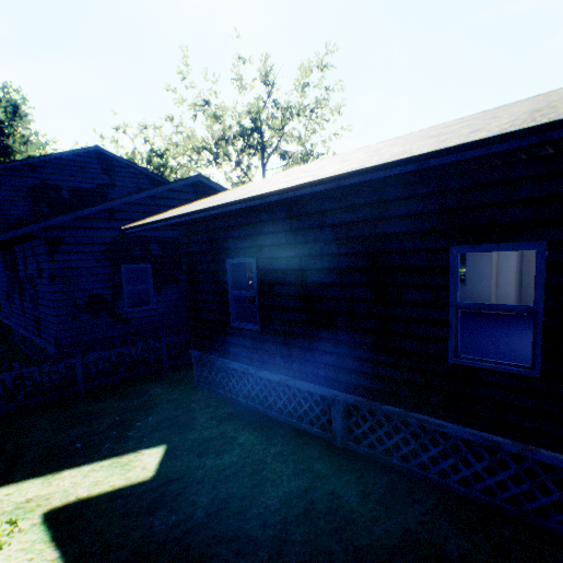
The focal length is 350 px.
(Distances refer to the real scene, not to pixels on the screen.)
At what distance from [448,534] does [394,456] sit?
147cm

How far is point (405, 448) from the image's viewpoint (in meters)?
5.45

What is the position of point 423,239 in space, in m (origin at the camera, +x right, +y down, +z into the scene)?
(1.99, -0.57, 4.94)

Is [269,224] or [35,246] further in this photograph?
[35,246]

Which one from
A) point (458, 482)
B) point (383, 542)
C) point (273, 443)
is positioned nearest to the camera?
point (383, 542)

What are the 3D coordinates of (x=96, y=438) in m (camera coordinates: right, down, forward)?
(-3.86, 3.30, 7.11)

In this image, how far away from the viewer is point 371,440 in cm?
589

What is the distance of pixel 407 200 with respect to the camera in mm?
5069

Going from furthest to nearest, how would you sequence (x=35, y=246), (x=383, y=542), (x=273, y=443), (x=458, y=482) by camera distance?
(x=35, y=246) > (x=273, y=443) > (x=458, y=482) > (x=383, y=542)

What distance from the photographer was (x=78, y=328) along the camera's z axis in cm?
1084

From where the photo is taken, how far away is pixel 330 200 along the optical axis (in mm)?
6010

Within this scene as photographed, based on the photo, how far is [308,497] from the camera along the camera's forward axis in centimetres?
497

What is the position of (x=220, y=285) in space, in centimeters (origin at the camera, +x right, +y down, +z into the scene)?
(-149, 13, 853)

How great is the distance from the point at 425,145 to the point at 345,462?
196 inches

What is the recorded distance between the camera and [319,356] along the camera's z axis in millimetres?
6463

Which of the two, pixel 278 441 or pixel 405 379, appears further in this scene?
pixel 278 441

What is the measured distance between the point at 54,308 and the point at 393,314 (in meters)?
9.88

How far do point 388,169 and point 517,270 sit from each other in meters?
11.9

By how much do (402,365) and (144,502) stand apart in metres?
4.43

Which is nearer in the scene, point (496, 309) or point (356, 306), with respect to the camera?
point (496, 309)

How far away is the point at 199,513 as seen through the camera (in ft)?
15.7

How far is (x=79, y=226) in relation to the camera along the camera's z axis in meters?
10.9

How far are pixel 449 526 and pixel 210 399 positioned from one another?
20.0 ft
